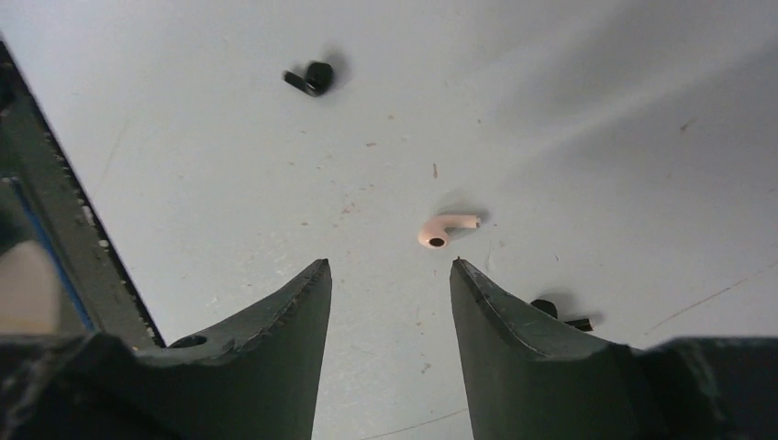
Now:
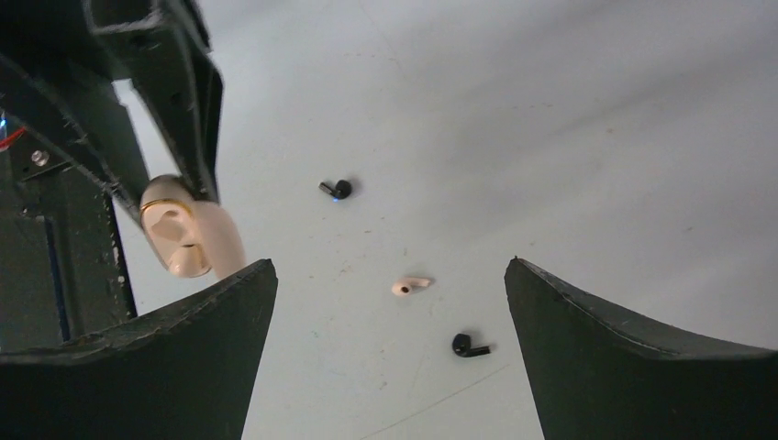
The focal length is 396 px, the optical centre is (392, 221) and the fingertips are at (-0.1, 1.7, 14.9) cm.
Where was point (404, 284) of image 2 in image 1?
[435, 233]
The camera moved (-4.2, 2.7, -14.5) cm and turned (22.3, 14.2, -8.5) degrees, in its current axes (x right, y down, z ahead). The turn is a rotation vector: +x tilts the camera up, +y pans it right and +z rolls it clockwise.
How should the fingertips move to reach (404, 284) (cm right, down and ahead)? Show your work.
Match in image 1: (435, 233)
Lens distortion: small
Without the rotation = (435, 233) rotated by (-22.3, -14.2, 8.5) degrees = (320, 398)
Parallax in y = 398 − 284 = 114 px
Pixels from centre = 398 − 221 = 177 px
Depth = (focal length × move down − pixels from centre × move ahead) / parallax = (396 × 2.7 − 177 × (-14.5)) / 114 = (1069.2 − (-2566.5)) / 114 = 3635.7 / 114 = 31.9 cm
Right of the camera = (x − centre x) × depth / focal length = (404 − 392) × 31.9 / 396 = 1.0 cm
Down from the camera = (y − centre y) × depth / focal length = (284 − 221) × 31.9 / 396 = 5.1 cm
Offset = (right, down, depth) − fingertips = (1.0, 5.1, 31.9) − (-0.1, 1.7, 14.9) = (1.1, 3.4, 17.0) cm
Is that point where the fingertips would close? no
